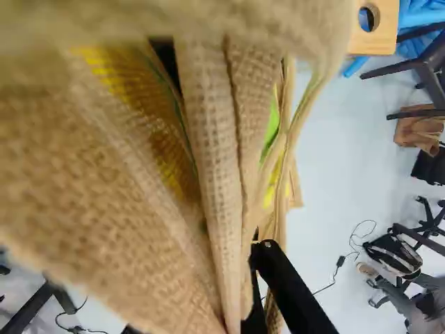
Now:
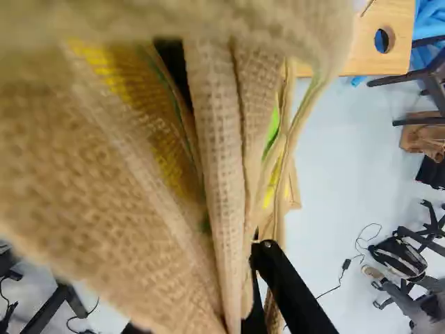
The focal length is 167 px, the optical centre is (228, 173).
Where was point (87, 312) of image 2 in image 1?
[76, 308]
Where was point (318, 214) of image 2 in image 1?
[311, 210]
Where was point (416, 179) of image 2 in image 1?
[412, 174]
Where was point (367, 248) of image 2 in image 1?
[361, 245]
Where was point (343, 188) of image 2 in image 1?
[337, 184]
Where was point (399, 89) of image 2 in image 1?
[393, 81]
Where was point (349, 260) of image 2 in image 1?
[343, 257]
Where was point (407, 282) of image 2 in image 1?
[403, 280]
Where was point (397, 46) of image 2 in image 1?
[383, 25]
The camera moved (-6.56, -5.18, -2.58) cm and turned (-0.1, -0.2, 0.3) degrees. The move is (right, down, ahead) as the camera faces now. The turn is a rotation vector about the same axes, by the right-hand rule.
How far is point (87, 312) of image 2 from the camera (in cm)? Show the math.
Match in image 1: (76, 308)
Lens distortion: too large to triangulate
Depth by eye ≈ 146.5 cm
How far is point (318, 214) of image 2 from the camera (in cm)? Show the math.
Match in image 1: (311, 210)
Lens distortion: small
Corrected for the turn = (311, 210) rotated by (0.1, 0.2, -0.3) degrees = (312, 209)
Shift in x = 312 - 318 = -6 px, too small to triangulate
Depth by eye ≈ 150.0 cm
